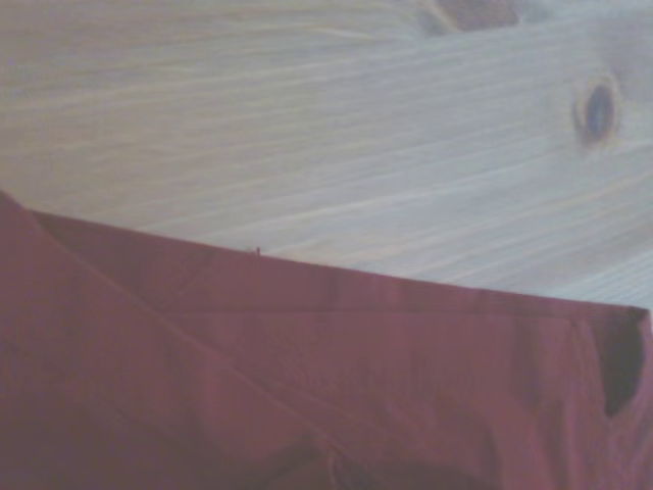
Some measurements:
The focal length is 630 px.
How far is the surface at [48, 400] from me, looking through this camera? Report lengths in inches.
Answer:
Around 6.2 in
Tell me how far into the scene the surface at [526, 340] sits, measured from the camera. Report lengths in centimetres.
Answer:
Around 22.4 cm
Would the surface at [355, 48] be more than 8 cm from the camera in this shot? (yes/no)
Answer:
Yes
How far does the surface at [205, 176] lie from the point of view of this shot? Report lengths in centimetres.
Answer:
Around 14.7 cm
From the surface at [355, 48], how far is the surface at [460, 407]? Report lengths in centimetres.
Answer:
Around 11.9 cm
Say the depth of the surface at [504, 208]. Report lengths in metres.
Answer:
Around 0.183 m
